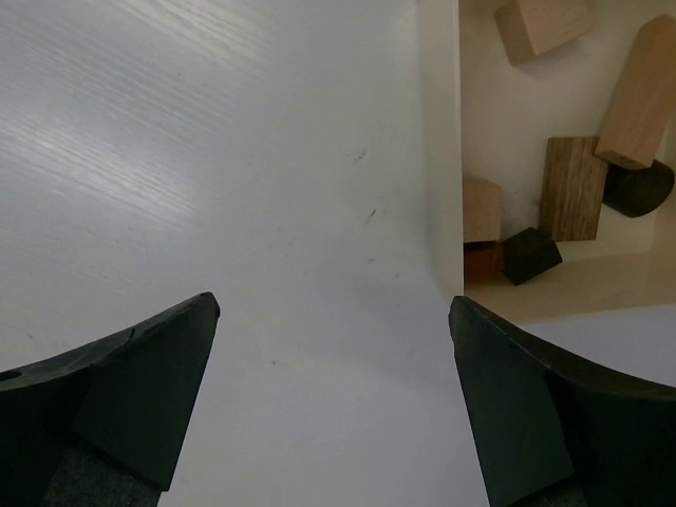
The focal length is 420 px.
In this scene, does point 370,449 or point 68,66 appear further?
point 370,449

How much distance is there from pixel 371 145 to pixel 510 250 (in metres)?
0.104

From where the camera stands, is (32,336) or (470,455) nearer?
(32,336)

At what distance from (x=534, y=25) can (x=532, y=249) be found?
116 millimetres

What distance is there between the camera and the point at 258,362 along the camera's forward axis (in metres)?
0.288

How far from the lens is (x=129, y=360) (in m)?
0.091

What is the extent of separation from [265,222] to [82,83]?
0.125 m

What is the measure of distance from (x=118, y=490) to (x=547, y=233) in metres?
0.239

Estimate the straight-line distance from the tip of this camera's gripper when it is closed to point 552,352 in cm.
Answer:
7.7

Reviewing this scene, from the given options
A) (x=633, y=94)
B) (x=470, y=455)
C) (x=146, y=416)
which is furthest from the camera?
(x=470, y=455)

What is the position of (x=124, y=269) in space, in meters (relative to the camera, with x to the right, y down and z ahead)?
(-0.142, 0.012, 0.263)

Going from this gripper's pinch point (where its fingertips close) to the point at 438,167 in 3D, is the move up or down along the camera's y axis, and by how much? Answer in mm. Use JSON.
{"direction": "up", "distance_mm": 66}

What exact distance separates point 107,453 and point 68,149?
0.711 ft

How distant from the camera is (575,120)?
24.0cm

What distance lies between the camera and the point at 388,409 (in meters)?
0.304

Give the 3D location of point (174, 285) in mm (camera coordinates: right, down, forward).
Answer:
(-111, 22, 267)

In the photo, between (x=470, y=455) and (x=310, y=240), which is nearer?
(x=310, y=240)

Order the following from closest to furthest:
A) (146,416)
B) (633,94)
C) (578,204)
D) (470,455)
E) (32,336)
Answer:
1. (146,416)
2. (633,94)
3. (578,204)
4. (32,336)
5. (470,455)

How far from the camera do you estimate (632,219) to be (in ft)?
0.849

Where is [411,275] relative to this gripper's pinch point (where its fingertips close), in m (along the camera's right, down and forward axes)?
(0.047, -0.003, 0.121)

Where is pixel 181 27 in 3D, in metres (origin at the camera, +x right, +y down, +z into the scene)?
(-0.088, -0.119, 0.220)

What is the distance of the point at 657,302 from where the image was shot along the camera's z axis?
214 mm

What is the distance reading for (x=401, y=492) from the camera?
33.1cm

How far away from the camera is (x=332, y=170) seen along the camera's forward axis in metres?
0.247

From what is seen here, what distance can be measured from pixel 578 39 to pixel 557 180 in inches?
3.02

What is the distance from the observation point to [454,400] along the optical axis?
0.994ft

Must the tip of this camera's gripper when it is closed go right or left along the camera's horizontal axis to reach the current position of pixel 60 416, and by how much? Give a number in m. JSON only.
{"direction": "left", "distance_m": 0.043}
